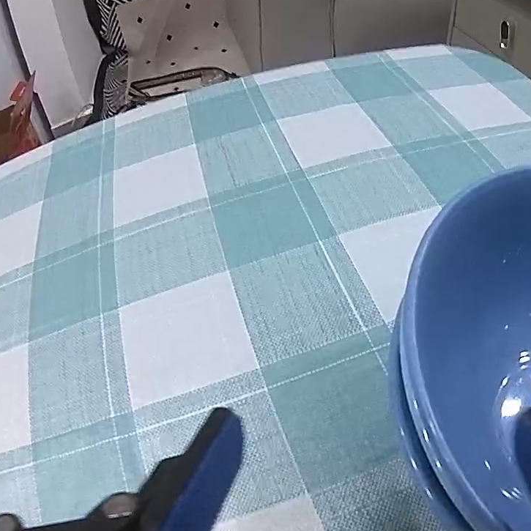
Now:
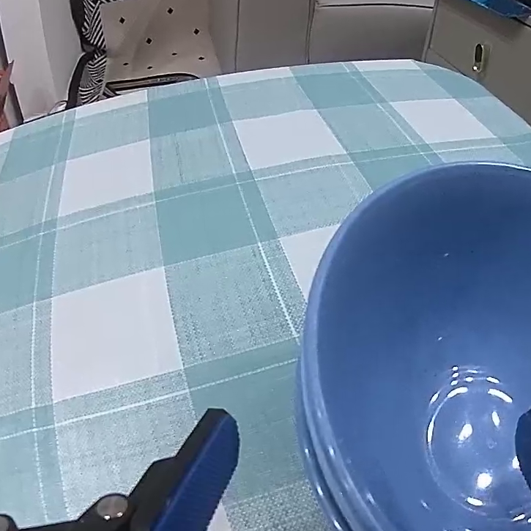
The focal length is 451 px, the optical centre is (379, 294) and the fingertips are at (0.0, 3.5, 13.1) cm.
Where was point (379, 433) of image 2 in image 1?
[460, 413]
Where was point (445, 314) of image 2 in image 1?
[508, 304]
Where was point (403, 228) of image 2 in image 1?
[477, 235]
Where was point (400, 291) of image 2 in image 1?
[470, 287]
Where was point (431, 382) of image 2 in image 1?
[499, 367]
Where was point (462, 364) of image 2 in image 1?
[530, 349]
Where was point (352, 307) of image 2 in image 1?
[433, 307]
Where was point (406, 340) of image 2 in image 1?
[481, 328]
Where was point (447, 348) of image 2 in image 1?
[511, 335]
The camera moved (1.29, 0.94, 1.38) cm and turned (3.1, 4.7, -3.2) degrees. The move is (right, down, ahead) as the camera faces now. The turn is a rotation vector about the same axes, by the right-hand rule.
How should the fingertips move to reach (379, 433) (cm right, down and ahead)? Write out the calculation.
Match in image 1: (460, 413)
Lens distortion: too large to triangulate
Estimated depth ≈ 14.5 cm
Right of the camera = (x - centre x) * depth / focal length = (379 - 379) * 14.5 / 451 = 0.0 cm
Down from the camera = (y - centre y) * depth / focal length = (433 - 294) * 14.5 / 451 = 4.5 cm
Offset = (right, down, depth) - fingertips = (0.0, 4.5, 14.5) - (0.0, 3.5, 13.1) = (0.0, 1.0, 1.4) cm
Would the fingertips close on that exact spot? maybe
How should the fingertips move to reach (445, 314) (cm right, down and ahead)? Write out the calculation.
Match in image 1: (508, 304)
Lens distortion: too large to triangulate
Estimated depth ≈ 17.7 cm
Right of the camera = (x - centre x) * depth / focal length = (445 - 379) * 17.7 / 451 = 2.6 cm
Down from the camera = (y - centre y) * depth / focal length = (314 - 294) * 17.7 / 451 = 0.8 cm
Offset = (right, down, depth) - fingertips = (2.6, 0.8, 17.7) - (0.0, 3.5, 13.1) = (2.6, -2.7, 4.6) cm
Would the fingertips close on that exact spot? no
